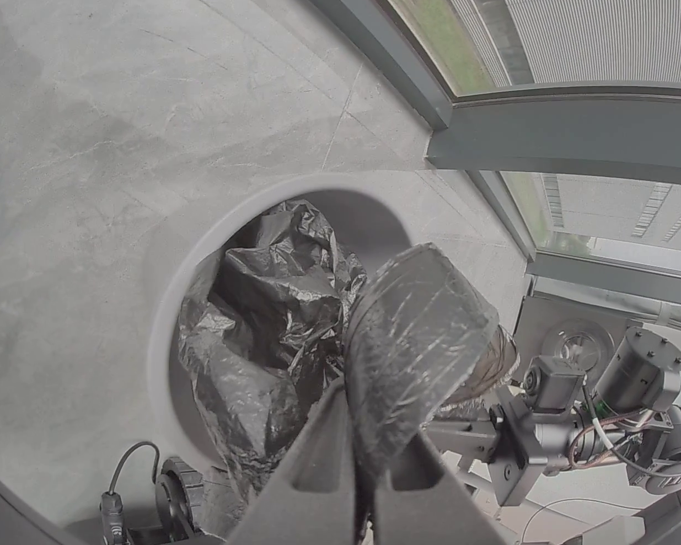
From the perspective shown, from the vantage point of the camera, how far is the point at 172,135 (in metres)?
0.27

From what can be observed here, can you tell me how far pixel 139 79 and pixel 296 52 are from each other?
218 mm

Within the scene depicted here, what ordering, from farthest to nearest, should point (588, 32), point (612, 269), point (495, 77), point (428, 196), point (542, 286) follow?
point (542, 286) > point (612, 269) > point (428, 196) > point (495, 77) > point (588, 32)

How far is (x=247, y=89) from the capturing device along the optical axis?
1.018 feet

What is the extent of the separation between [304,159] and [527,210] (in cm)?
113.4

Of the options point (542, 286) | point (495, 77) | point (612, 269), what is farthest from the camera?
point (542, 286)

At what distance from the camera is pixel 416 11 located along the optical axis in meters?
0.36

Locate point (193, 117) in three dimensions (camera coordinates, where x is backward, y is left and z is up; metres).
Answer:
(-0.281, 0.173, 0.172)

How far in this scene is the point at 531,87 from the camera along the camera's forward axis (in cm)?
42.4

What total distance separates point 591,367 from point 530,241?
3.225 ft

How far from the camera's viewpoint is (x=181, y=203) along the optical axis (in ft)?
1.00

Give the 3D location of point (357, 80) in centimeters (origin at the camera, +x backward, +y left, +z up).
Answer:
(-41.3, -2.5, 31.9)

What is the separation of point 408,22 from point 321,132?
10.94 inches

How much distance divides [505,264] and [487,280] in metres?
0.23

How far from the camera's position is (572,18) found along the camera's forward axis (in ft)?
0.82

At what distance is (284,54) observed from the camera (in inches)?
12.75

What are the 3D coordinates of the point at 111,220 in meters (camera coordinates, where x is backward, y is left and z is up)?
(-0.257, 0.245, 0.047)

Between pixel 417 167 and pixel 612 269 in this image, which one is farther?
pixel 612 269

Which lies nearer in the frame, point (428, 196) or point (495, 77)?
point (495, 77)

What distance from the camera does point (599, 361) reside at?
1386 millimetres

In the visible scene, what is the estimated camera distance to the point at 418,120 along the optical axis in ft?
1.78

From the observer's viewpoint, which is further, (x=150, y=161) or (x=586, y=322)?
(x=586, y=322)

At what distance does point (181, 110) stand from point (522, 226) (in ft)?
4.37
